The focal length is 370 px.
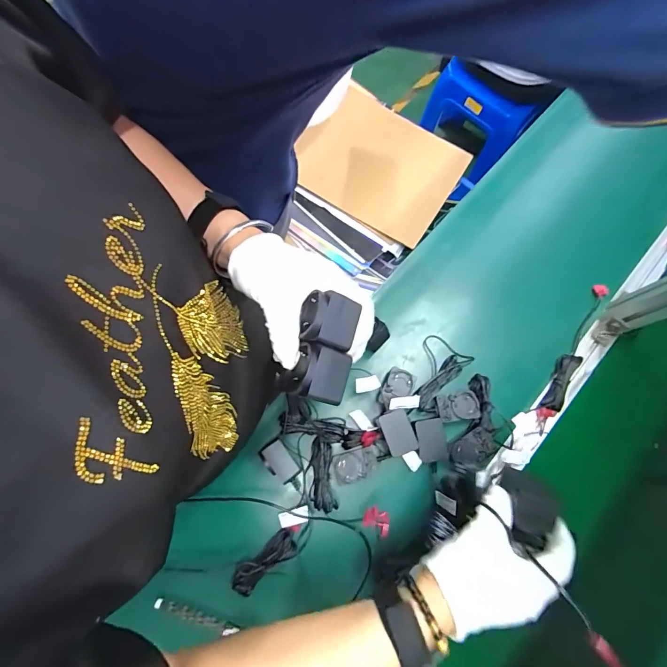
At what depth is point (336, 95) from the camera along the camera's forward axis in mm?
708

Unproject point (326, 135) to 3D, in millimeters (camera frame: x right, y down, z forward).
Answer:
(-17, -494, 926)

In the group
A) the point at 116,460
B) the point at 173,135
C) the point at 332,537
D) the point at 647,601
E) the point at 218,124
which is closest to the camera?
the point at 116,460

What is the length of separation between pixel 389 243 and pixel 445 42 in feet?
2.462

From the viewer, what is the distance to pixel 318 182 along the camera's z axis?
2.987 ft

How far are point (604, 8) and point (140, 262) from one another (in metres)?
0.222

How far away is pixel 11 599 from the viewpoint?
0.480 feet

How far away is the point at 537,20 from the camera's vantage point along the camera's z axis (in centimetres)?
11.6

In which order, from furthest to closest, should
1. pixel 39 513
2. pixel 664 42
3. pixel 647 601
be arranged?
pixel 647 601, pixel 39 513, pixel 664 42

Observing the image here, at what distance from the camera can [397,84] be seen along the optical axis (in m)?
1.873

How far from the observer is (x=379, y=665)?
0.275 meters

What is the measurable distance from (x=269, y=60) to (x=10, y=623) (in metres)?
0.290

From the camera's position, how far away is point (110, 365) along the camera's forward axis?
0.195 m

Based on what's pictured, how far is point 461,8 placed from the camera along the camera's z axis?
12.6 centimetres

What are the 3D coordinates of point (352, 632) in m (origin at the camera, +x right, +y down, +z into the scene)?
(0.014, 0.228, 0.282)

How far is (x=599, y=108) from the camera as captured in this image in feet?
0.441

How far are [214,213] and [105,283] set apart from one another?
14.4 cm

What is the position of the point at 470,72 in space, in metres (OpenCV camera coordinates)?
(0.397, -0.755, 1.071)

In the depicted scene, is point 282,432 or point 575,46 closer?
point 575,46

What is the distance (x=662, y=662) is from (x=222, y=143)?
0.939 metres

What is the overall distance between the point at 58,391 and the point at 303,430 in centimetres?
39.0

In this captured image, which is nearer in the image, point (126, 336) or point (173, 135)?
point (126, 336)

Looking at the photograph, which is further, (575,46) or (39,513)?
(39,513)
